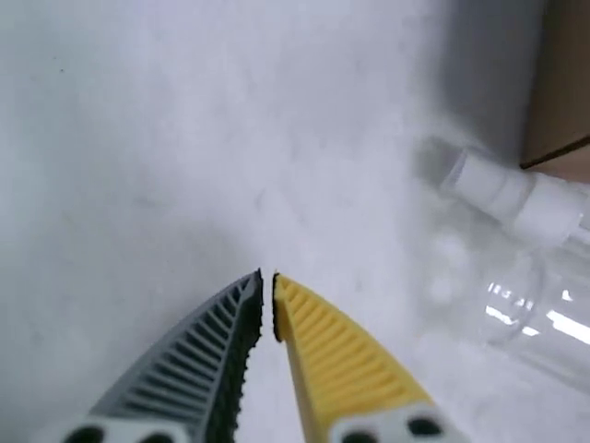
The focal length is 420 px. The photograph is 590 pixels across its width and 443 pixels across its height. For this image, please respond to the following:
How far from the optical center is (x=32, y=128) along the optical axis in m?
0.166

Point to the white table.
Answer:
[139, 138]

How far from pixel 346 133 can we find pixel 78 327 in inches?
4.91

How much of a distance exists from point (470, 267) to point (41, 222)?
0.163 meters

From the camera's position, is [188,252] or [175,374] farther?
[188,252]

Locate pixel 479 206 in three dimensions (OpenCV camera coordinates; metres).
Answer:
(0.067, -0.006, 0.153)

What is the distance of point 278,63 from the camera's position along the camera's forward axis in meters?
0.165

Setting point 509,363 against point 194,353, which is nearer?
point 194,353

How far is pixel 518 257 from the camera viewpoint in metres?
0.153

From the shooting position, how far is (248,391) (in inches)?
5.97

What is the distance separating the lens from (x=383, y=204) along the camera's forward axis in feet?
0.515

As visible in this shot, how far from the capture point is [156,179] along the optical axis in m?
0.161

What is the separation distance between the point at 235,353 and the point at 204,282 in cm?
5.7

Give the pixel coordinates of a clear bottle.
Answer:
[535, 315]

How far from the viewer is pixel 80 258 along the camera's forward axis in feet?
0.522

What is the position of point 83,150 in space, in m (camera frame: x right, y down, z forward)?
(-0.083, -0.028, 0.164)

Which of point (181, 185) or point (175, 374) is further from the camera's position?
point (181, 185)

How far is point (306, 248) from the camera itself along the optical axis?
0.156 metres

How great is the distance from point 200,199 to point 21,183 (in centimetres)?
7.1
